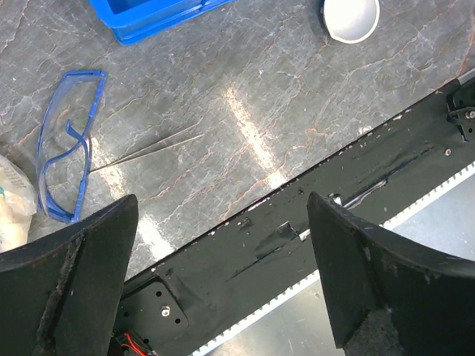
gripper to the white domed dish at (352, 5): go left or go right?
right

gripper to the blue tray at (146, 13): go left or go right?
left

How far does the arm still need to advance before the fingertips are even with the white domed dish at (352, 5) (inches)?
roughly 10.3 inches

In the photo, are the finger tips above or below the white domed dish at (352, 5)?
below

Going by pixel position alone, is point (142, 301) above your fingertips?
no

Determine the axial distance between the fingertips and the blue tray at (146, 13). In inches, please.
roughly 5.9 inches

